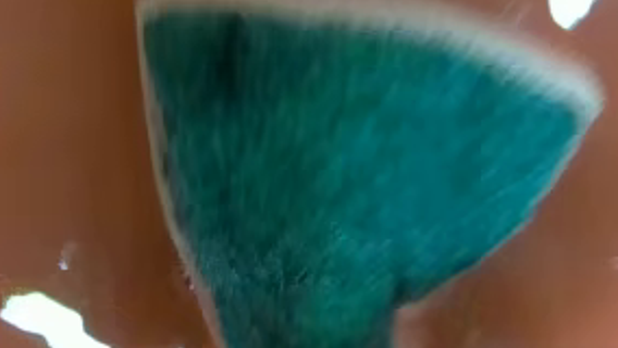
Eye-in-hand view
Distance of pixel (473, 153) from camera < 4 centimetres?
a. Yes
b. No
b
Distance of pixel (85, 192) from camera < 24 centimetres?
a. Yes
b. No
a
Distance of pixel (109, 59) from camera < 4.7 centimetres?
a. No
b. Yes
a
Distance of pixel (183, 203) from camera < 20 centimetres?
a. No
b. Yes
b
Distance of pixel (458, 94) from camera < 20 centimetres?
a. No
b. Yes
b
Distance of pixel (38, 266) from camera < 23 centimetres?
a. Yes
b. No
a
